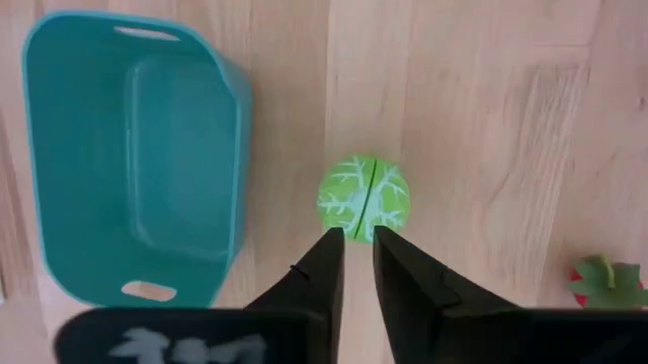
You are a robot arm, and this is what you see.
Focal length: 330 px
(1) To stop the light green ball at (365, 197) from being pushed sideways into the tupperware at (133, 152), which side of the light green ball at (365, 197) should a stopper go on, right or left, as the camera sees it?
Solution: Left
(2) In the camera's view, would moving the gripper a little to the right bring it sideways nearer to the tupperware at (133, 152)?
Solution: No
